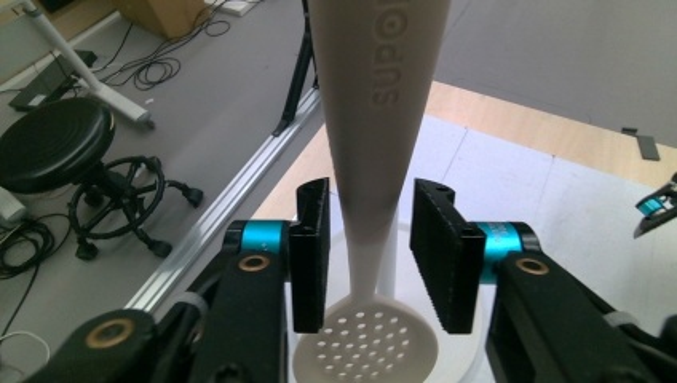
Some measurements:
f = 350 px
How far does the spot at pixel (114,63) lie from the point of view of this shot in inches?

Close to 71.7 in.

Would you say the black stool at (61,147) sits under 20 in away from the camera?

no

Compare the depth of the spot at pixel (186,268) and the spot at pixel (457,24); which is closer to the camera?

That's the spot at pixel (186,268).

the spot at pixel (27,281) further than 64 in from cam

no

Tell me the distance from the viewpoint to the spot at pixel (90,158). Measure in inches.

Looks like 35.1 in.

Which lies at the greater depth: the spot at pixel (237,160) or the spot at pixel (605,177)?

It's the spot at pixel (237,160).

